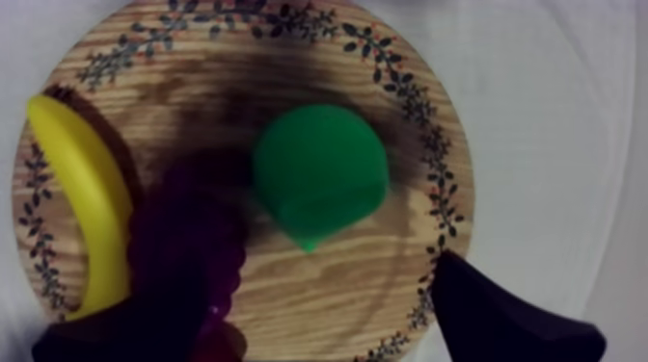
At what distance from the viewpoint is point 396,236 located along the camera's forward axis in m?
0.248

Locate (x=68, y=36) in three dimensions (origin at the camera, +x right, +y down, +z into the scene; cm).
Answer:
(-15.7, -8.7, 16.8)

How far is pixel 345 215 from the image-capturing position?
0.599 feet

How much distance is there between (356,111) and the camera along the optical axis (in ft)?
0.713

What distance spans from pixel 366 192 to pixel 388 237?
0.081 metres

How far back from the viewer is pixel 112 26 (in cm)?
16.9

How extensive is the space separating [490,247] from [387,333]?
10.6 centimetres

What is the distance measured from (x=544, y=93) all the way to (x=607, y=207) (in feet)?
0.503

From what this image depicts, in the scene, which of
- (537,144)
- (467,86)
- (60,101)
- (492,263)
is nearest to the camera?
(60,101)

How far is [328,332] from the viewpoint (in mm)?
262

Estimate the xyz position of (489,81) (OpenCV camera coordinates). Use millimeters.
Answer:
(107, -70, 237)

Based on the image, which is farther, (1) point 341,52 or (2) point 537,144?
(2) point 537,144

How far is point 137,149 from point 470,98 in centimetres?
21.4

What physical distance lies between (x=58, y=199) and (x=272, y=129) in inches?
5.88

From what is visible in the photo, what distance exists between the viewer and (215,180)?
215mm

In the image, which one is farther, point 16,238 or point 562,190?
point 562,190

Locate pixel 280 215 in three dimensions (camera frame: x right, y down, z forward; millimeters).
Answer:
(-26, 15, 178)

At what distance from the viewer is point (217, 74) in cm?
19.6

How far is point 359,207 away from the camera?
182 millimetres

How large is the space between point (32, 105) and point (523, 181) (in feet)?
1.089

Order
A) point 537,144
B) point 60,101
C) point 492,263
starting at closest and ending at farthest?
1. point 60,101
2. point 537,144
3. point 492,263

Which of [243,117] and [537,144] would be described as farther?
[537,144]

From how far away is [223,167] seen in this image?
214 millimetres
